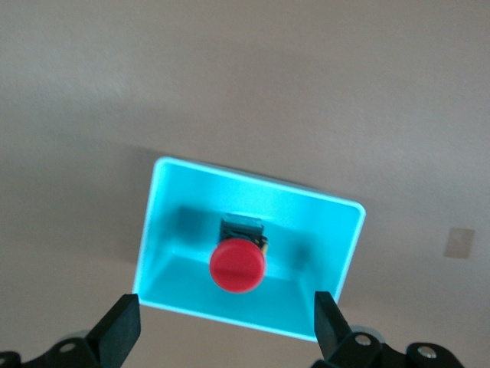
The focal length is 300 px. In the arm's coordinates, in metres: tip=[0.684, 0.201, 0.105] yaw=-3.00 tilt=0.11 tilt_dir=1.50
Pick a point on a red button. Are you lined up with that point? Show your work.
Red button: pixel (237, 264)
Going straight down, the gripper lands at: (232, 272)
Offset right in the image: about 0.003 m
Offset up in the image: about 0.006 m
Image right, in the arm's axes = (cos(yaw), sin(yaw)) = (cos(-3.00), sin(-3.00)) = (-0.990, -0.141)
Image up, in the arm's axes = (-sin(yaw), cos(yaw)) = (0.141, -0.990)
Move = offset right * image right + offset up * image up = 0.003 * (-0.990, -0.141) + 0.006 * (0.141, -0.990) = (-0.002, -0.006) m
Target = tip + move = (0.684, 0.201) + (-0.002, -0.006) = (0.682, 0.195) m
Length of the move = sqrt((-0.002)^2 + (-0.006)^2) = 0.006 m
Lined up (within 0.02 m)? 0.006 < 0.02, so yes
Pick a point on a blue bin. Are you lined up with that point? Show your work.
Blue bin: pixel (311, 228)
Going straight down, the gripper lands at: (232, 272)
Offset right in the image: about 0.066 m
Offset up in the image: about 0.003 m
Image right, in the arm's axes = (cos(yaw), sin(yaw)) = (cos(-3.00), sin(-3.00)) = (-0.990, -0.141)
Image up, in the arm's axes = (-sin(yaw), cos(yaw)) = (0.141, -0.990)
Move = offset right * image right + offset up * image up = 0.066 * (-0.990, -0.141) + 0.003 * (0.141, -0.990) = (-0.065, -0.012) m
Target = tip + move = (0.684, 0.201) + (-0.065, -0.012) = (0.619, 0.189) m
Length of the move = sqrt((-0.065)^2 + (-0.012)^2) = 0.066 m
Lined up (within 0.02 m)? 0.066 >= 0.02, so no
